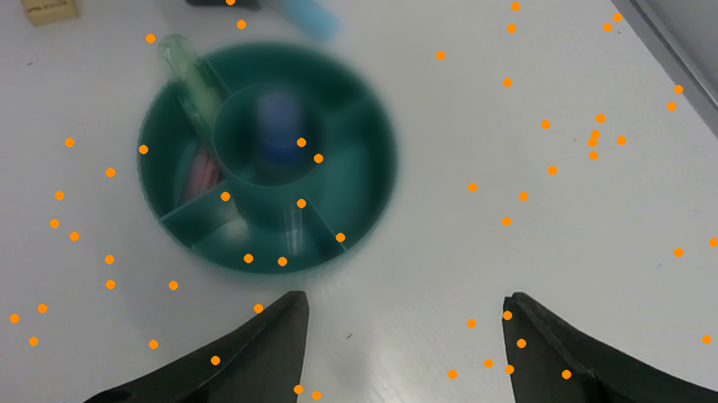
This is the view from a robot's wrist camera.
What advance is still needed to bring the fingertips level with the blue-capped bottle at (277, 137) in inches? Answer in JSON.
{"value_in": 4.3}
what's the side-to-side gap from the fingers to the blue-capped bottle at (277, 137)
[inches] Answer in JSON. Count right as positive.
{"right_in": -2.4}
